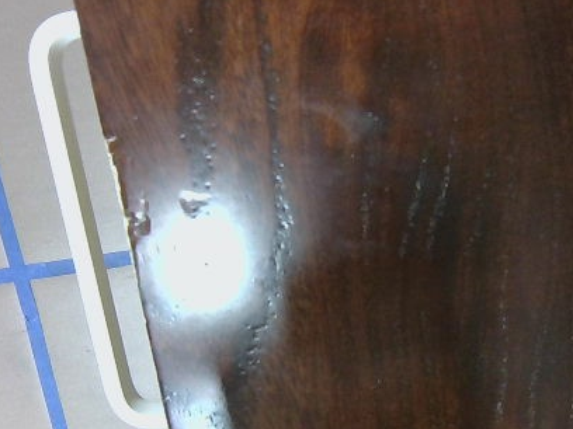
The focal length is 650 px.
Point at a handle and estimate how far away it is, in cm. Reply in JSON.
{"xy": [59, 30], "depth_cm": 23.9}
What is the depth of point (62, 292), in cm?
42.5
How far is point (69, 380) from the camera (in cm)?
43.9
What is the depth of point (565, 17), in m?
0.200
